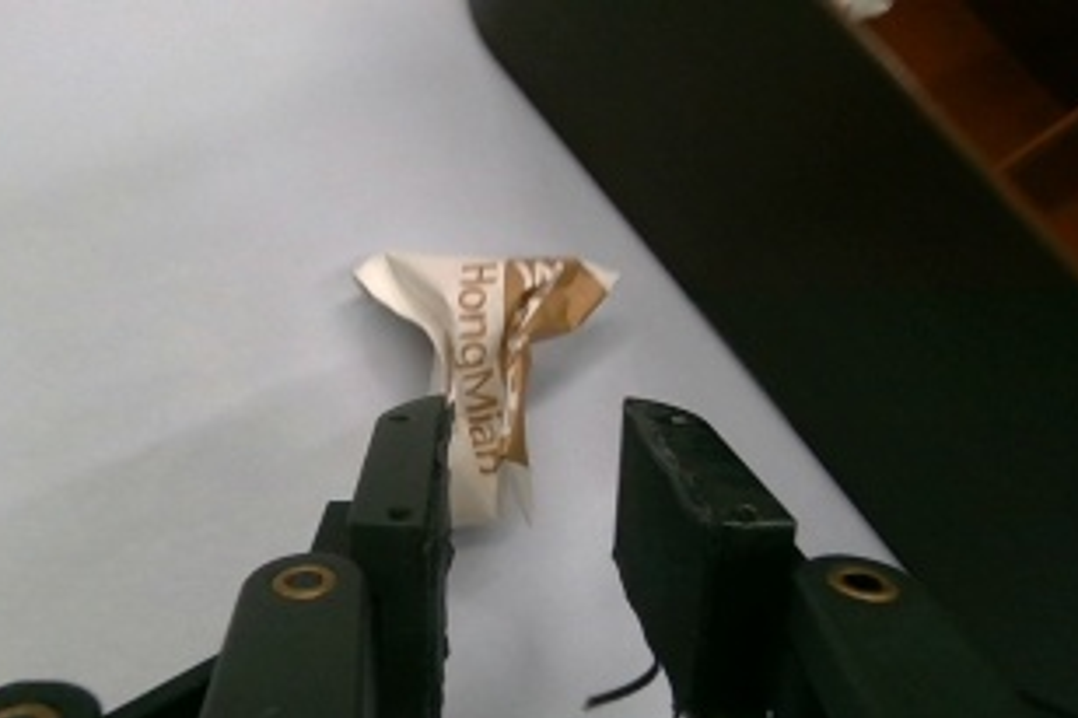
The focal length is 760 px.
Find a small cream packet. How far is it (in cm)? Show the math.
Location: (488, 306)
Edge pixels: (481, 524), (486, 261)
Span in the image = √((486 - 481)² + (524 - 261)²) = 263 px
Real span ≈ 4.4 cm
Depth = focal length × real span / span in the image = 760 × 4.4 / 263 = 12.7 cm
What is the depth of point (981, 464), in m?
0.117
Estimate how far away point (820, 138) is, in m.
0.112
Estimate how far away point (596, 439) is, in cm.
14.4
